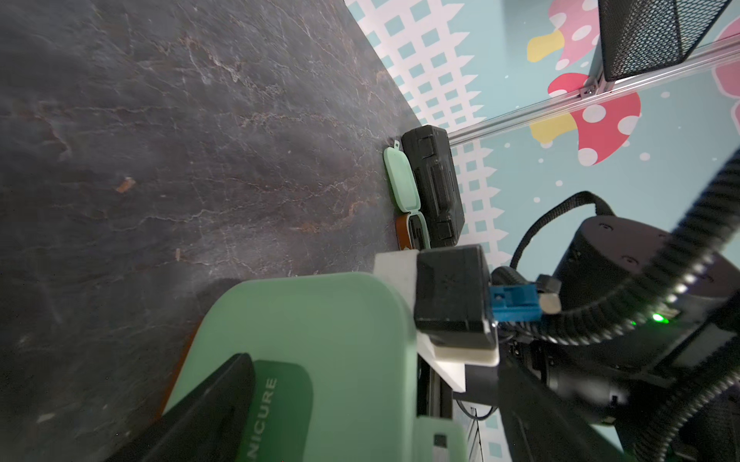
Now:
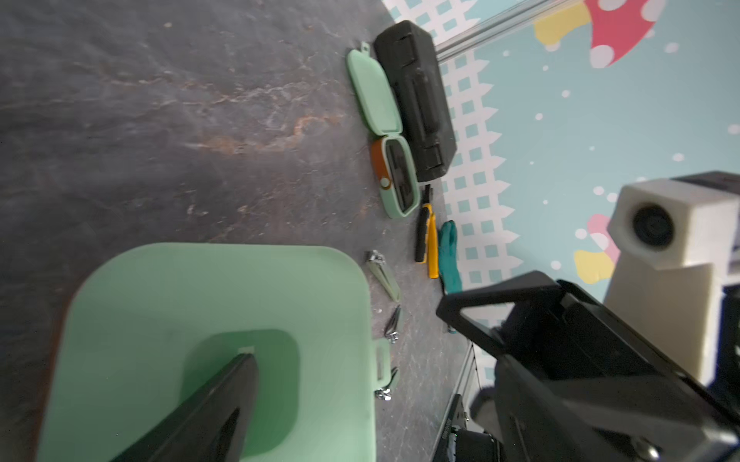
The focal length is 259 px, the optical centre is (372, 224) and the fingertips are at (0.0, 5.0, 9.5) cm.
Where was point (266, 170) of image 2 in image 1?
[330, 243]
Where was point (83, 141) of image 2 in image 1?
[247, 230]
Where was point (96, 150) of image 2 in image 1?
[252, 235]
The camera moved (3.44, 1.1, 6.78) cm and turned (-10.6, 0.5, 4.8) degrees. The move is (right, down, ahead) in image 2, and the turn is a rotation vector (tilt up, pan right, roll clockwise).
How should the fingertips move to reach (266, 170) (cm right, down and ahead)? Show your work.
Match in image 1: (330, 243)
Lens distortion: small
Corrected for the turn = (330, 243) rotated by (10.6, -0.5, -4.8) degrees = (327, 199)
Parallax in x = 327 − 266 = 61 px
Pixels from centre = 327 − 372 = -45 px
Depth = (focal length × move right − pixels from centre × move ahead) / parallax = (259 × 3.44 − (-45) × 6.78) / 61 = (890.96 − (-305.1)) / 61 = 1196.06 / 61 = 19.6 cm
Right of the camera ≈ -8.1 cm
Down from the camera ≈ -3.9 cm
From the fingertips = (right, down, depth) − fingertips = (-8.1, -3.9, 19.6) − (0.0, 5.0, 9.5) = (-8.1, -8.9, 10.1) cm
Would closing now pinch that exact spot? no
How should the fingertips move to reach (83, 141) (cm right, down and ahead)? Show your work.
Match in image 1: (247, 230)
Lens distortion: small
Corrected for the turn = (247, 230) rotated by (10.6, -0.5, -4.8) degrees = (242, 192)
Parallax in x = 242 − 83 = 159 px
Pixels from centre = 242 − 372 = -130 px
Depth = (focal length × move right − pixels from centre × move ahead) / parallax = (259 × 3.44 − (-130) × 6.78) / 159 = (890.96 − (-881.4)) / 159 = 1772.36 / 159 = 11.1 cm
Right of the camera ≈ -12.5 cm
Down from the camera ≈ -3.4 cm
From the fingertips = (right, down, depth) − fingertips = (-12.5, -3.4, 11.1) − (0.0, 5.0, 9.5) = (-12.5, -8.4, 1.6) cm
Would closing now pinch that exact spot? no
